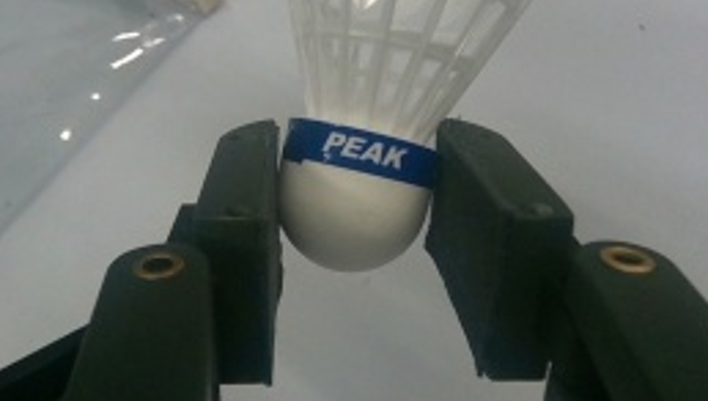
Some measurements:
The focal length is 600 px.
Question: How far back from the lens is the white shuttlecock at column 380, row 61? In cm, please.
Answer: around 10 centimetres

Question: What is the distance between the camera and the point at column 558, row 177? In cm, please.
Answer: around 18 centimetres

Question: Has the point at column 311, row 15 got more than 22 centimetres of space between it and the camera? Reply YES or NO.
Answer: NO

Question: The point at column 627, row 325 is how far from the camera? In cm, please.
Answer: around 6 centimetres

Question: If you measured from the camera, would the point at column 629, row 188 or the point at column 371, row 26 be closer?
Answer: the point at column 371, row 26

